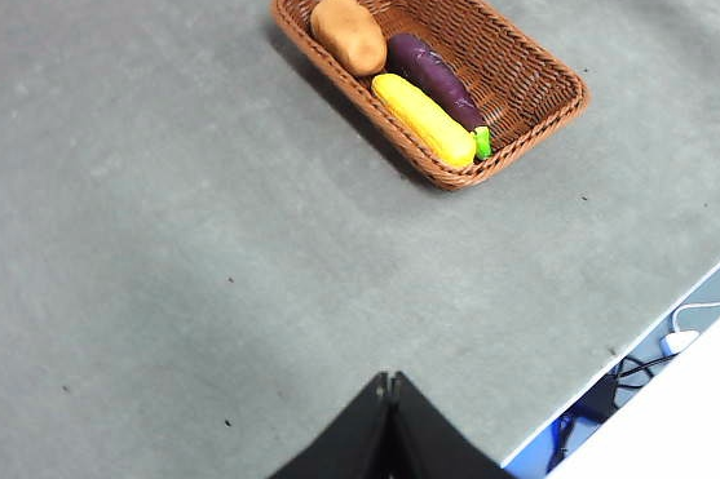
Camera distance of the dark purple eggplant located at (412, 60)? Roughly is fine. Roughly 58cm from the viewpoint.
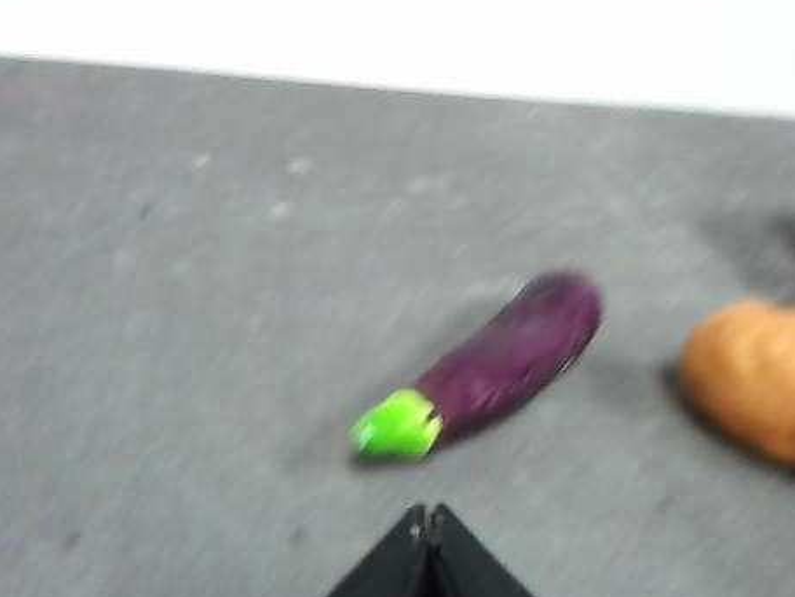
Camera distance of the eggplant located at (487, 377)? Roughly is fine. Roughly 32cm from the viewpoint.
